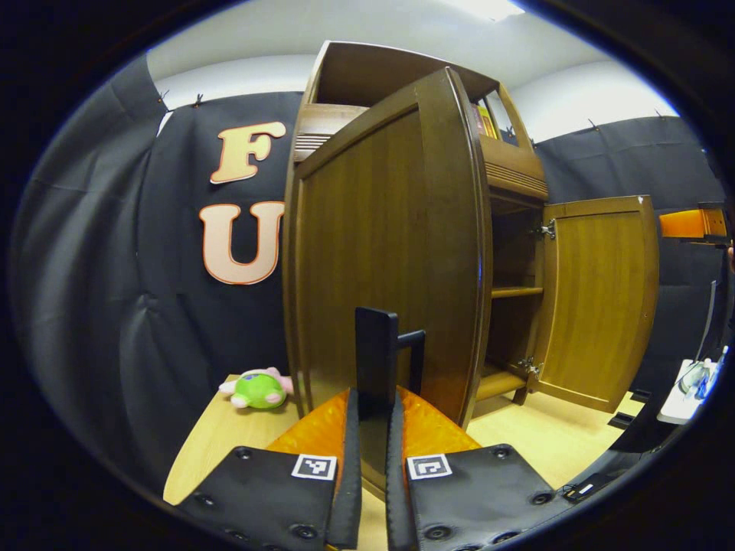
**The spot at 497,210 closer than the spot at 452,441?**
no

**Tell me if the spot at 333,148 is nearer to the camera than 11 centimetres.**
no

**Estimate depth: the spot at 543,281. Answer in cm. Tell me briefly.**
Somewhere near 47.5 centimetres.

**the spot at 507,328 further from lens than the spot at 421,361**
yes

